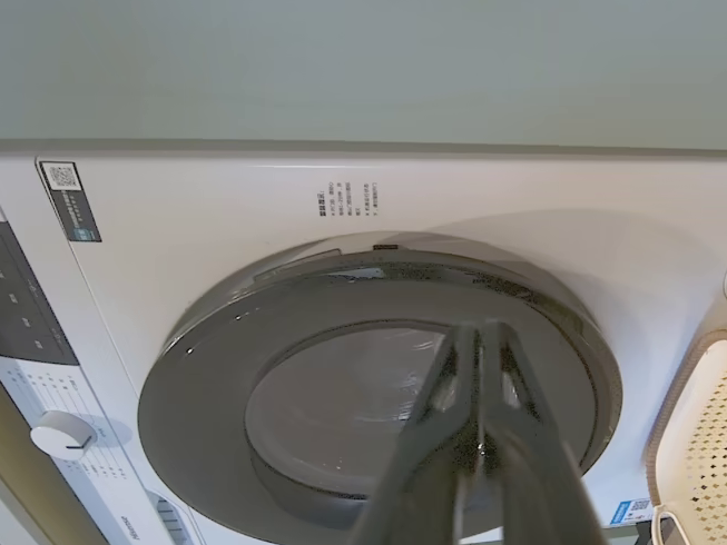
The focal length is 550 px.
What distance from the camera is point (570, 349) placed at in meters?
0.46

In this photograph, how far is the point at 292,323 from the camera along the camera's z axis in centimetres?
47.0

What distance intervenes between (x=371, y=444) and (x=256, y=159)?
0.36 metres

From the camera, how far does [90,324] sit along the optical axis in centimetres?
49.8

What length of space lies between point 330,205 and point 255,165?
2.31 inches

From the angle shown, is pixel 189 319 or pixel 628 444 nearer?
pixel 189 319

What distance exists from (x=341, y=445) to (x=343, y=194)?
0.34 metres

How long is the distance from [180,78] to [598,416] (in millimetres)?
471

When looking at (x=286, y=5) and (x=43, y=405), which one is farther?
(x=43, y=405)

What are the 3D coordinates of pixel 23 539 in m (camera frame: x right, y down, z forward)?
(-0.368, 0.294, 0.669)

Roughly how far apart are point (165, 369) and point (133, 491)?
24.0 cm

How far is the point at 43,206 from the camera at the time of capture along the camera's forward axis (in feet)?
1.40

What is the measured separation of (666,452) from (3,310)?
0.68 m

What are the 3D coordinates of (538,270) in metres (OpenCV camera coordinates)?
(0.150, -0.001, 0.454)

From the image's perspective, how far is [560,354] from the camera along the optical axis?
47.1 cm

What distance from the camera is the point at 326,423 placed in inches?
23.93

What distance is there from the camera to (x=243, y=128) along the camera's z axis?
0.39 metres

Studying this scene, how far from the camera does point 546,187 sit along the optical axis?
0.41m

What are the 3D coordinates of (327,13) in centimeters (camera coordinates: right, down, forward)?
(-2.2, -16.0, 34.4)

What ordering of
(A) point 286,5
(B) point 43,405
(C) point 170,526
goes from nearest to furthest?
(A) point 286,5, (B) point 43,405, (C) point 170,526

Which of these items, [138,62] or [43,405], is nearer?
[138,62]

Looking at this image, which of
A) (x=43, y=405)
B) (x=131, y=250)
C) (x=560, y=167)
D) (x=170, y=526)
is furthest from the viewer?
(x=170, y=526)

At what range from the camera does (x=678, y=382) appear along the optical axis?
1.797ft
